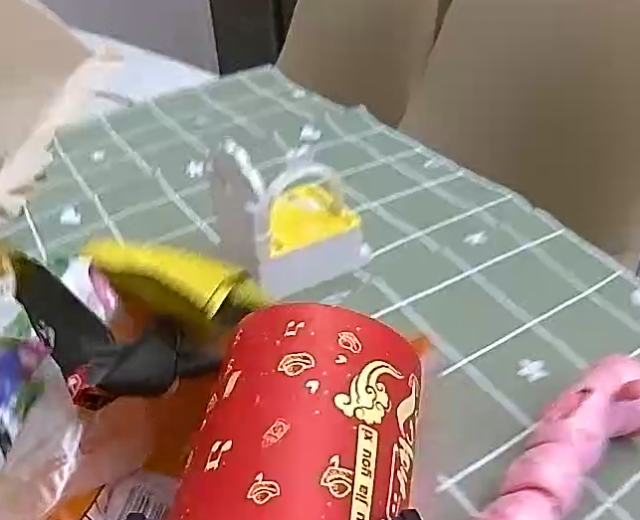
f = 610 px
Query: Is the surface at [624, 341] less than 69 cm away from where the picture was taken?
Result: yes
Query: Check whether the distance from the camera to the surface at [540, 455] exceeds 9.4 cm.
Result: yes
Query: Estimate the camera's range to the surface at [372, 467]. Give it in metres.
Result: It's 0.120 m away.
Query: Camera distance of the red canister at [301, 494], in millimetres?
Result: Looks like 109 mm.
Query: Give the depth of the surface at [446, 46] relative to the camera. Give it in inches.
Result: It's about 37.1 in away.
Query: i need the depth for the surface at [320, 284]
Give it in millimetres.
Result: 334 mm, roughly.
